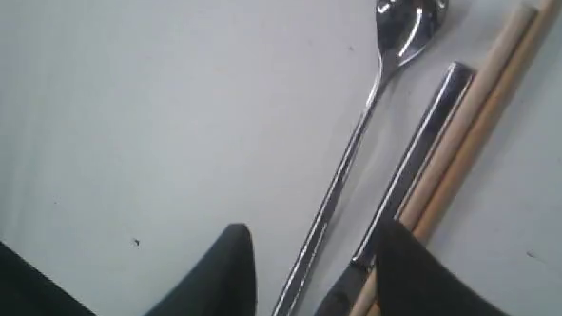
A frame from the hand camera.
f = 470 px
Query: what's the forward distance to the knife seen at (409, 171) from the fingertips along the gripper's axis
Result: 11.2 centimeters.
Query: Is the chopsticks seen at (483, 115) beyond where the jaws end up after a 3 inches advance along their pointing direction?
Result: Yes.
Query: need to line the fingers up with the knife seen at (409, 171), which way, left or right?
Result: Right, as far as I can tell.
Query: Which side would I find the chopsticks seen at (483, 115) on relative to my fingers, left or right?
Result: From what I can see, right.
